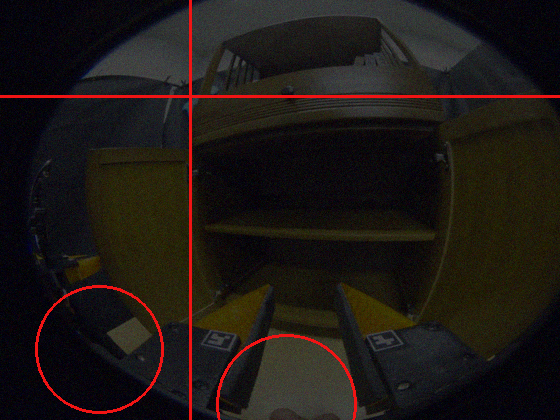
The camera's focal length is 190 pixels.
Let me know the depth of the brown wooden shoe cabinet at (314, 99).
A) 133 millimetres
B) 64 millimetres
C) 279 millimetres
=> C)
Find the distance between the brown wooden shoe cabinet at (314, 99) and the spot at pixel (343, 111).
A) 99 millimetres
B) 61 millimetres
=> B)
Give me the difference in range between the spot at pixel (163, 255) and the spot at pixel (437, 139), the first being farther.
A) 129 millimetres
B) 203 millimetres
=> A)
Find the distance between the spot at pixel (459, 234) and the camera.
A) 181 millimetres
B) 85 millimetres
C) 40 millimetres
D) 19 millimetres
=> A)
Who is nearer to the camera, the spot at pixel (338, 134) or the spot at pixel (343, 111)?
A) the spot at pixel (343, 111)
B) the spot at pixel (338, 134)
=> A)
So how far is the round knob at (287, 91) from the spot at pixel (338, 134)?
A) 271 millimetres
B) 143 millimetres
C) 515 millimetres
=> B)
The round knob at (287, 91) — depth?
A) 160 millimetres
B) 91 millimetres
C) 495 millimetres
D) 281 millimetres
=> D)
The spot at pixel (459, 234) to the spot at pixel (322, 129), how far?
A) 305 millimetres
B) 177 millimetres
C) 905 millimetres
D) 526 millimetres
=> A)
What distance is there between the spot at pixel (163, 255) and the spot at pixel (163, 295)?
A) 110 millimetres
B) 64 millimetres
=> A)
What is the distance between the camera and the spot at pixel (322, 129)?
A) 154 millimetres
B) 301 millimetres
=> B)
